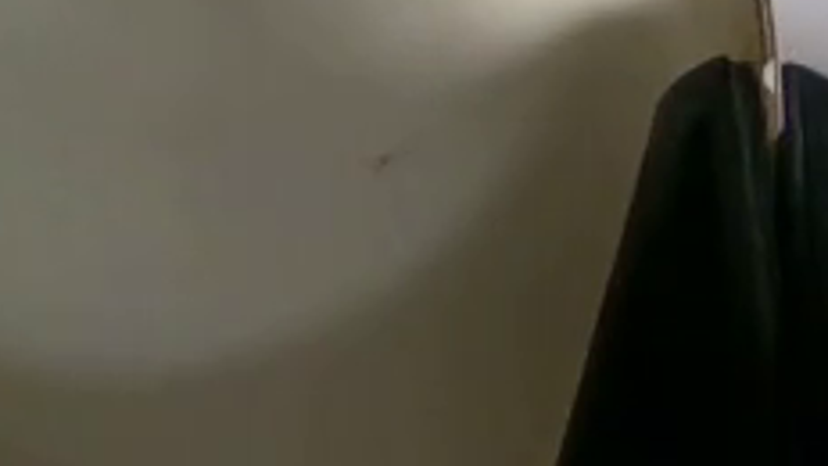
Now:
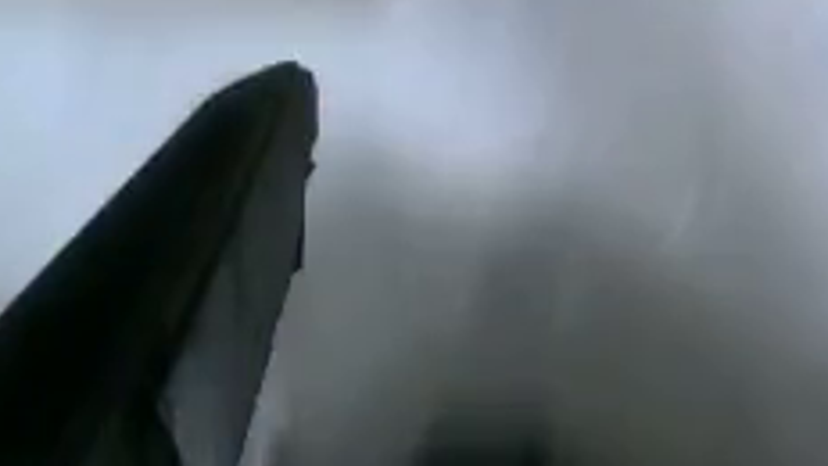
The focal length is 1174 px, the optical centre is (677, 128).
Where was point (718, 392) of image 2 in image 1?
out of view
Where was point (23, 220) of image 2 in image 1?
out of view
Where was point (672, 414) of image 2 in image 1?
out of view
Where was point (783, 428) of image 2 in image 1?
out of view
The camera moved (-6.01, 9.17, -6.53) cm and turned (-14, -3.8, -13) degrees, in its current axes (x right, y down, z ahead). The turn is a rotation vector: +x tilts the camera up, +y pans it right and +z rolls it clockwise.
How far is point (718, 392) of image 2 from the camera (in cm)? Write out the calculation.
In image 1: out of view, so can't triangulate
Estimated depth ≈ 66.5 cm
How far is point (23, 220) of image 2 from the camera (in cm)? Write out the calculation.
In image 1: out of view, so can't triangulate
Estimated depth ≈ 69.3 cm
